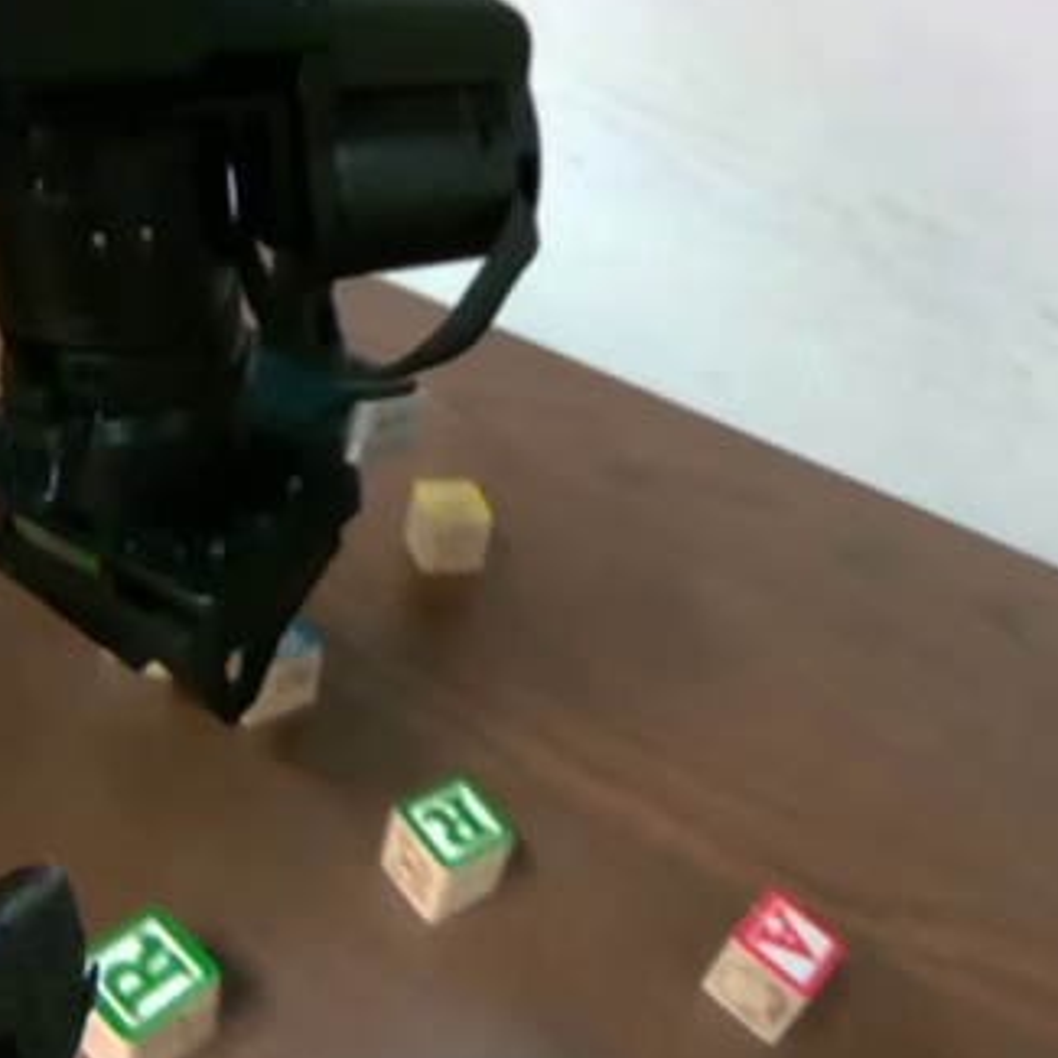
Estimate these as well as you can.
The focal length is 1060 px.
Width across the cube at (779, 955), please. Report lengths in cm. -> Around 4.1 cm
